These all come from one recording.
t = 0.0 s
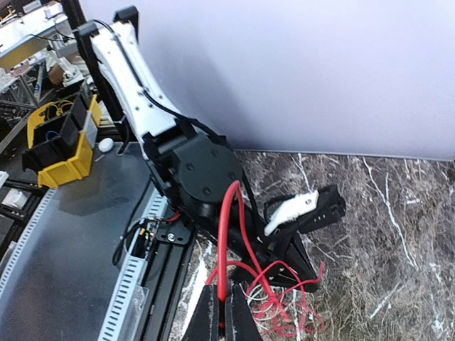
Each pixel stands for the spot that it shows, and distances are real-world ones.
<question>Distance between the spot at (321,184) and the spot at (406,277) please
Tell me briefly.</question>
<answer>I'd say 26.1 centimeters.</answer>
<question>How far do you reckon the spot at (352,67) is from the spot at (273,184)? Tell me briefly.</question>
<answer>Just about 30.0 centimeters.</answer>
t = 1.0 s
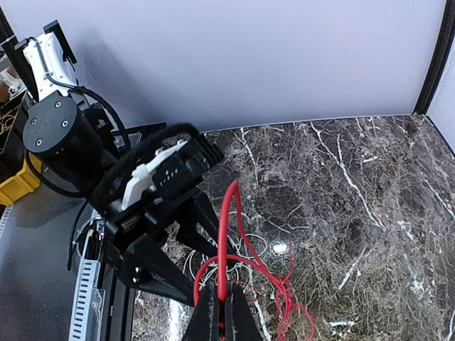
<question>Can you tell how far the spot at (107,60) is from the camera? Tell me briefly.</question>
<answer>It's roughly 46.2 centimeters from the lens.</answer>
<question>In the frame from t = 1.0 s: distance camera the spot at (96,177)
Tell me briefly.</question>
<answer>Approximately 21.6 centimeters.</answer>
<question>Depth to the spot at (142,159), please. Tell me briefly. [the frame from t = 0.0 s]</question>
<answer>Somewhere near 62.5 centimeters.</answer>
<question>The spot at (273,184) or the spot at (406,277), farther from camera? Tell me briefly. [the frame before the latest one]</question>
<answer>I think the spot at (273,184).</answer>
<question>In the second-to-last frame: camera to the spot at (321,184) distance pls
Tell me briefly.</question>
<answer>Depth: 48.6 centimeters.</answer>
